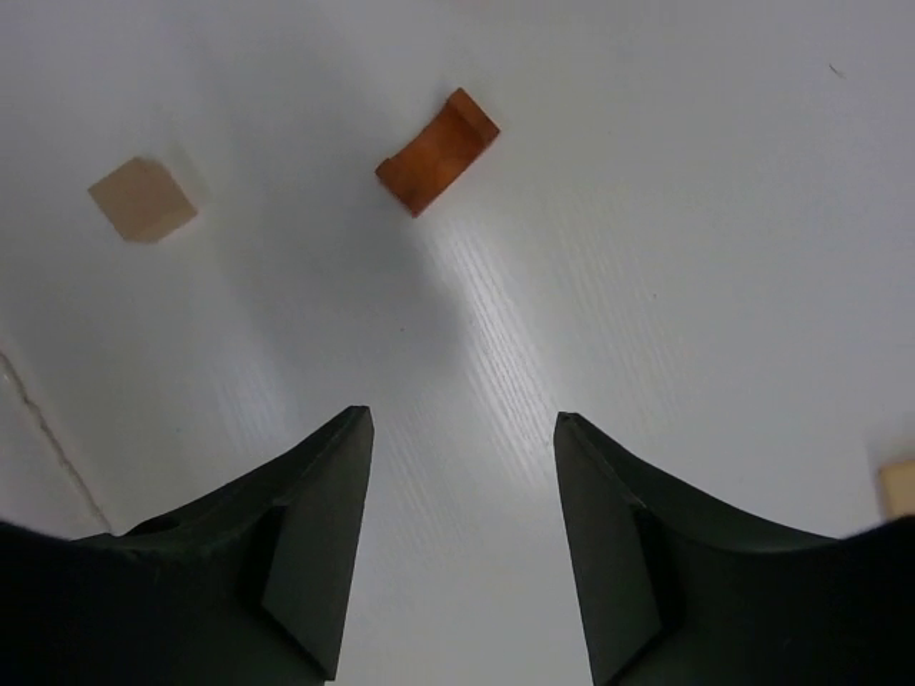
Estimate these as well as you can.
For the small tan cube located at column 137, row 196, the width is 3.8 centimetres.
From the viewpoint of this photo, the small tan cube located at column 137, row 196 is 26.7 centimetres away.
